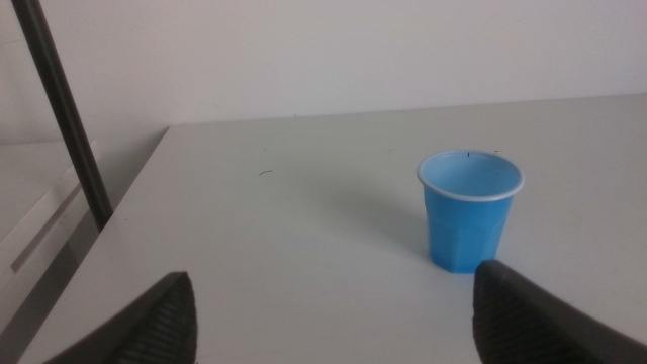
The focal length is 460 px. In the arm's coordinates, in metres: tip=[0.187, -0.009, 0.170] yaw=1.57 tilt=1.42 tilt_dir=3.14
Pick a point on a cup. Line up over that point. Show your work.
Cup: pixel (470, 209)
Where the gripper would land: below the image
Gap right in the image ≈ 0.098 m
Gap up in the image ≈ 0.179 m
Image right, in the arm's axes = (cos(yaw), sin(yaw)) = (cos(1.57), sin(1.57)) = (0.001, 1.000)
Image up, in the arm's axes = (-sin(yaw), cos(yaw)) = (-1.000, 0.001)
Move = gap right × image right + gap up × image up = 0.098 × (0.001, 1.000) + 0.179 × (-1.000, 0.001) = (-0.179, 0.098) m
Goal = tip + move = (0.187, -0.009) + (-0.179, 0.098) = (0.008, 0.089) m
Distance to move = √((-0.179)² + 0.098²) = 0.204 m
Lined up before moving (within 0.02 m)? 0.204 ≥ 0.02, so no
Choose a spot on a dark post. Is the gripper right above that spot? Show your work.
Dark post: pixel (63, 111)
Where the gripper would land: below the image
Gap right in the image ≈ -0.242 m
Gap up in the image ≈ 0.316 m
Image right, in the arm's axes = (cos(yaw), sin(yaw)) = (cos(1.57), sin(1.57)) = (0.001, 1.000)
Image up, in the arm's axes = (-sin(yaw), cos(yaw)) = (-1.000, 0.001)
Move = gap right × image right + gap up × image up = -0.242 × (0.001, 1.000) + 0.316 × (-1.000, 0.001) = (-0.316, -0.242) m
Goal = tip + move = (0.187, -0.009) + (-0.316, -0.242) = (-0.129, -0.251) m
Distance to move = √((-0.316)² + (-0.242)²) = 0.398 m
Lined up (within 0.02 m)? 0.398 ≥ 0.02, so no
